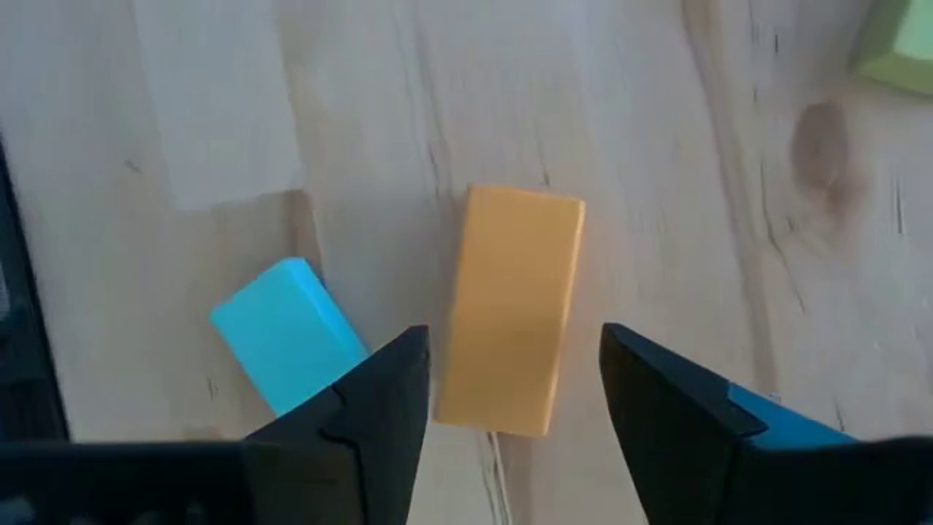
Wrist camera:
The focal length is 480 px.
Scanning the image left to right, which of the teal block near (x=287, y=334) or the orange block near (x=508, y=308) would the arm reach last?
the orange block
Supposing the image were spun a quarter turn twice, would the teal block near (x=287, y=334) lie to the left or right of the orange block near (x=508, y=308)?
right
